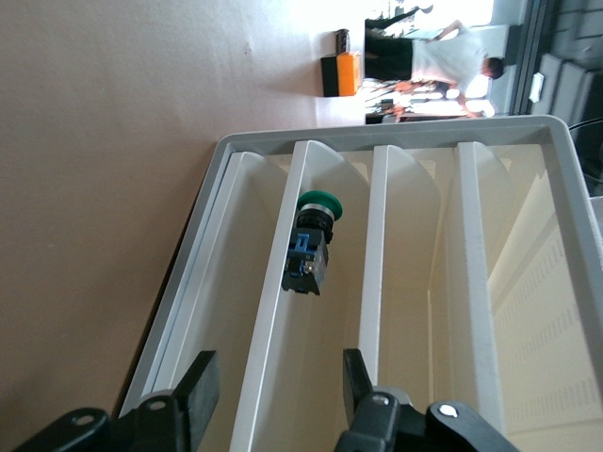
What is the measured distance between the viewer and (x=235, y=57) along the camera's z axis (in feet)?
1.21

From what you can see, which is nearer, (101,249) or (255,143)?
(101,249)

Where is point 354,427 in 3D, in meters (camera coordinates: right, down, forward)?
(0.013, 0.053, 0.097)

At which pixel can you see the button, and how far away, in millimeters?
(312, 247), 268 millimeters

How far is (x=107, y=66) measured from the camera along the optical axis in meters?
0.21

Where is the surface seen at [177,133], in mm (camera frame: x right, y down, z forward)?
(-98, -75, 281)

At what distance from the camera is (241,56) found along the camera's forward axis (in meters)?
0.38

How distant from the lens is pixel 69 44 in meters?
0.19

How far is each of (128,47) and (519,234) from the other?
33.3cm

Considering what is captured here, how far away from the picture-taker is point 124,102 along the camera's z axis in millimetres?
227

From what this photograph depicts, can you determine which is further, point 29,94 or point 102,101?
point 102,101

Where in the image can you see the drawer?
[283, 395]

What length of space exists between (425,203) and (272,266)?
0.557 ft

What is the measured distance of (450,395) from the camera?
24.2cm

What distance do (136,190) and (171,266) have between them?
0.07 metres

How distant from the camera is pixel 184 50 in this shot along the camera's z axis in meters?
0.28

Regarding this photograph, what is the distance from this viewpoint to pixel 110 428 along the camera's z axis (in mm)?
108

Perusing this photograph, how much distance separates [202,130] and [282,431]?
0.25m

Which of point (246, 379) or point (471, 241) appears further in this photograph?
point (471, 241)
